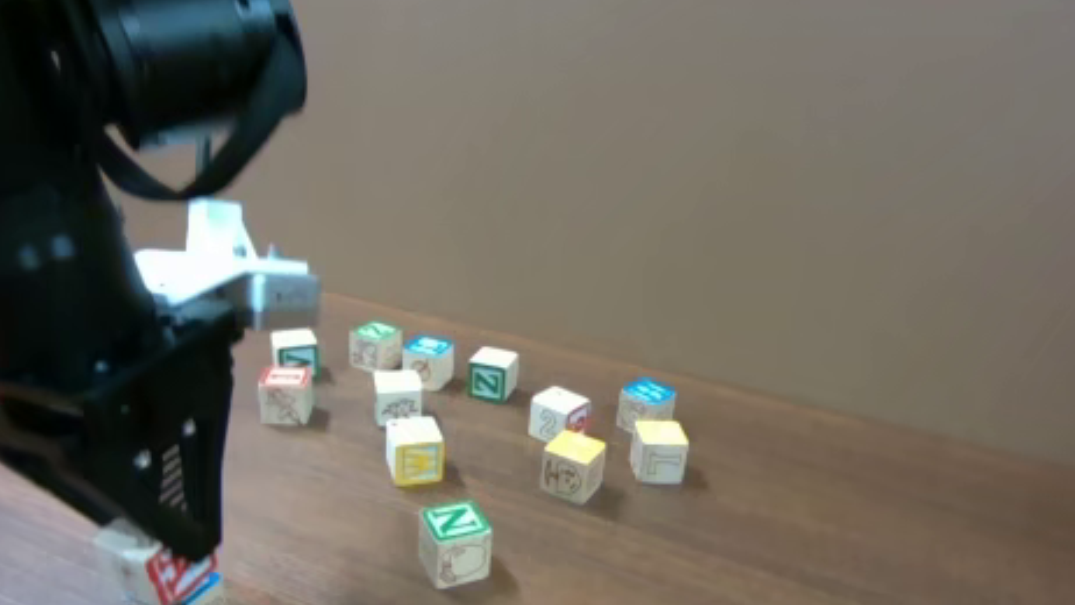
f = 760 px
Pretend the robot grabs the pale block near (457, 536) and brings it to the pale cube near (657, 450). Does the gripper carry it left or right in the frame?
right

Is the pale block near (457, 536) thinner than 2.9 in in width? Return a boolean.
True

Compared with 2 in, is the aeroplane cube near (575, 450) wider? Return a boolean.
False

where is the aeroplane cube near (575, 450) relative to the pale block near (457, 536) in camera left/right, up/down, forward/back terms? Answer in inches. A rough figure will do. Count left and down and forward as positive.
-2, -1, +3

